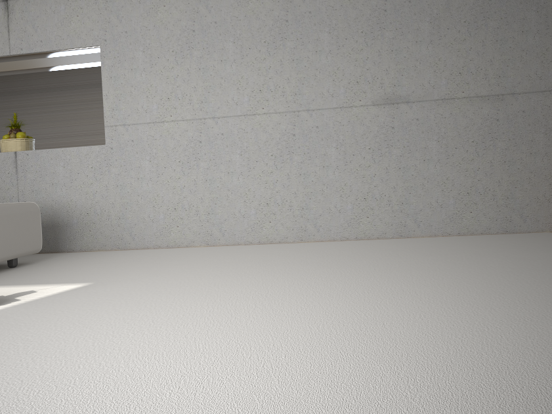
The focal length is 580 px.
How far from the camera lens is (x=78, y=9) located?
544 centimetres

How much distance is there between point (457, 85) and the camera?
500 cm

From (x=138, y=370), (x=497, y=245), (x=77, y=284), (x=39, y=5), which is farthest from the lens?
(x=39, y=5)

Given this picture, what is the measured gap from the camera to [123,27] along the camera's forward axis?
5.38 metres

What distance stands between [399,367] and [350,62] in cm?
374

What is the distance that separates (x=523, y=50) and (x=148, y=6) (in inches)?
133

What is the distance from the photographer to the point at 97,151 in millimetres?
5496

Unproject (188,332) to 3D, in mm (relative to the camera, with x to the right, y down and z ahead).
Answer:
(-356, 507, 2371)

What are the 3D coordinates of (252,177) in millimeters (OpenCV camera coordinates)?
(-217, -272, 5298)

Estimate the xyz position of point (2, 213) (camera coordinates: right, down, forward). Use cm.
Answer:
(-210, 5, 442)

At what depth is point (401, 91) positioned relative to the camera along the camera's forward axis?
16.6 ft

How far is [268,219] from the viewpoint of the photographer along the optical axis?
5.30 meters

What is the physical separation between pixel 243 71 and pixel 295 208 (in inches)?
52.9

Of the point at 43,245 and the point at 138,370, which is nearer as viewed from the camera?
the point at 138,370

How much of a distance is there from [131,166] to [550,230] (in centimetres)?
375

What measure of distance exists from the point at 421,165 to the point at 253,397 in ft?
12.4

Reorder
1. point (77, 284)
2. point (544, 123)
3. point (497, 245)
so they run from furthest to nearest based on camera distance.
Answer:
point (544, 123) → point (497, 245) → point (77, 284)

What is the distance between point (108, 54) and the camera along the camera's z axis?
542 centimetres

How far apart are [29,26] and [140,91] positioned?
132 centimetres

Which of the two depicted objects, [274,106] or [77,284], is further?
[274,106]

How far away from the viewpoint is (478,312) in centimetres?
243

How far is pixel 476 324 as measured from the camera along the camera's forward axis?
7.41ft

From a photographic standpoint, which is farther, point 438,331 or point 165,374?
point 438,331
